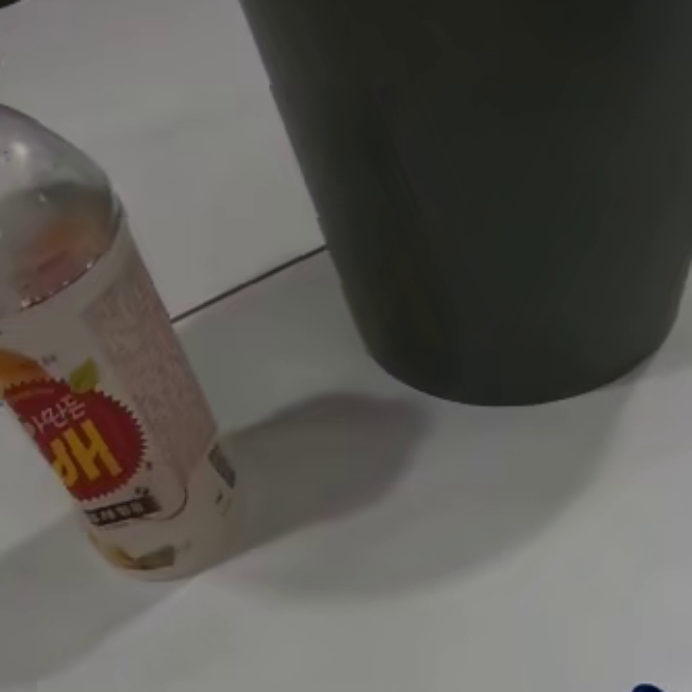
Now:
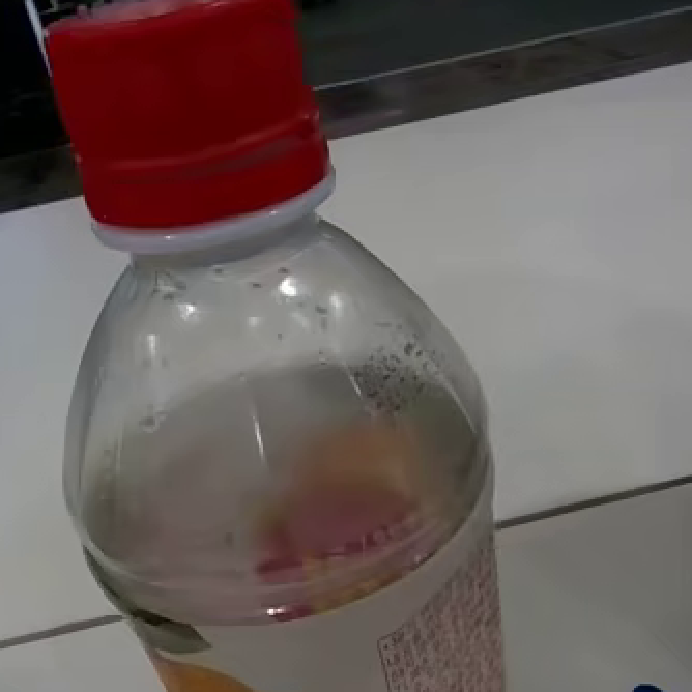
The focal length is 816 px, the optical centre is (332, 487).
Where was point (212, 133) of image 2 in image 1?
out of view
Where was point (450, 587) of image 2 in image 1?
[116, 285]
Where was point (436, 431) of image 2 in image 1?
[80, 203]
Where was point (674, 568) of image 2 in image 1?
[333, 297]
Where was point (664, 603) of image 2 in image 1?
[327, 320]
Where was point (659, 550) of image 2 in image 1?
[323, 287]
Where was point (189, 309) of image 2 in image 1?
out of view
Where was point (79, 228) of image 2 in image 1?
out of view
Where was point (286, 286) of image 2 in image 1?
out of view
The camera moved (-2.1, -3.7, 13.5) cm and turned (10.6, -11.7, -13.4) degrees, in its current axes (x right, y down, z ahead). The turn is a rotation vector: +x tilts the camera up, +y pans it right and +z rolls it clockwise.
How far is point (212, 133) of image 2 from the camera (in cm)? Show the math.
Same point in image 1: out of view, so can't triangulate
Depth by eye ≈ 9.0 cm
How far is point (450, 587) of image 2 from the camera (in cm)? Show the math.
Same point in image 1: (116, 285)
Lens distortion: small
With the camera's turn undone = (116, 285) rotated by (-10.6, 11.7, 13.4) degrees = (322, 420)
Parallax in y = 420 - 587 = -167 px
Pixels from centre = 420 - 487 = -67 px
Depth = (focal length · move down - pixels from centre · move ahead) / parallax = (816 · (-3.7) - (-67) · 13.5) / (-167) = (-3019.2 - (-904.5)) / (-167) = -2114.7 / (-167) = 12.7 cm
